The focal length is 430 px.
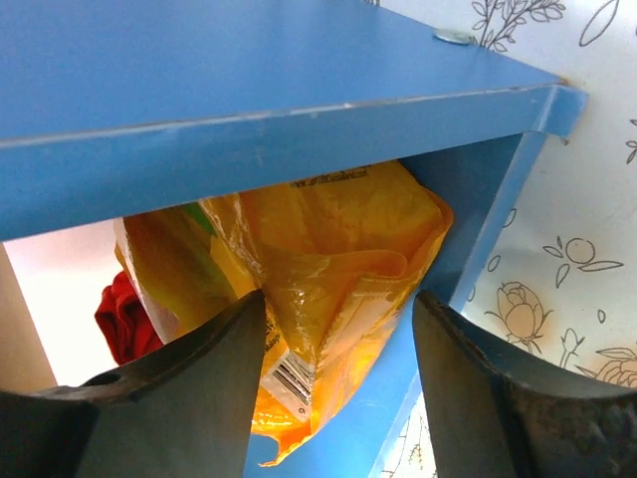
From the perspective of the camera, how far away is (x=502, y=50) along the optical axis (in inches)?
4.48

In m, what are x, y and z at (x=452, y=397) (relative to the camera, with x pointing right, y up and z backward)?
(0.030, -0.035, -0.093)

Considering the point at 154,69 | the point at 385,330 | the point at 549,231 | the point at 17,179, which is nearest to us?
the point at 17,179

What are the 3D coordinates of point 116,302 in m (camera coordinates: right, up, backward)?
(-0.179, -0.057, -0.391)

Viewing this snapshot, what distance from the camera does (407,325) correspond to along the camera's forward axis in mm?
170

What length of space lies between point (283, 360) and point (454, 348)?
76 millimetres

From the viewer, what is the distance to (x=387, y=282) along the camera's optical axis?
125 mm

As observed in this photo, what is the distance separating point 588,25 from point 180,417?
11.9 cm

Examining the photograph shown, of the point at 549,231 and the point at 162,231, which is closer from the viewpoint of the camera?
the point at 549,231

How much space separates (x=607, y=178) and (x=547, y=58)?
34 mm

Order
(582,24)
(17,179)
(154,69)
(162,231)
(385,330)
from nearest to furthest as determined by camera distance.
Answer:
1. (17,179)
2. (154,69)
3. (582,24)
4. (385,330)
5. (162,231)

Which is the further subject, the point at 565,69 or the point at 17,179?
the point at 565,69

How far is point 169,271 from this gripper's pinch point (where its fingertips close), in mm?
80

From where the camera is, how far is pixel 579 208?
10.8 centimetres

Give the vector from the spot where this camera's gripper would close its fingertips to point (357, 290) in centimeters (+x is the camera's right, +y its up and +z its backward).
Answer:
(0.4, 0.5, 2.6)

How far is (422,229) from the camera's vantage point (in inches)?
5.06

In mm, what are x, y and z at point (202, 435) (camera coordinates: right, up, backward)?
(-22, -37, -81)

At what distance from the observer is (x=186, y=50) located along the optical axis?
8.1 centimetres

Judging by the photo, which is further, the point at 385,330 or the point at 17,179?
the point at 385,330

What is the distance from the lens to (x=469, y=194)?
12.5cm

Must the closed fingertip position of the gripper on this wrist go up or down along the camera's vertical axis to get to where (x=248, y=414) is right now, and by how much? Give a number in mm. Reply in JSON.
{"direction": "down", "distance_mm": 28}

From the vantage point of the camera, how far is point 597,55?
9.6 cm

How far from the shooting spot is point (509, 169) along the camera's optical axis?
0.370 feet

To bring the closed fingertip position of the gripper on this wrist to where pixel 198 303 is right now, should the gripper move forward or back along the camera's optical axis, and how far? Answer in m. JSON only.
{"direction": "forward", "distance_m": 0.036}

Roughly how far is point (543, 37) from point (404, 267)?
0.230 feet

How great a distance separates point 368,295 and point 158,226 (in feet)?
0.333

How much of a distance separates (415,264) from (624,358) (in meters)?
0.061
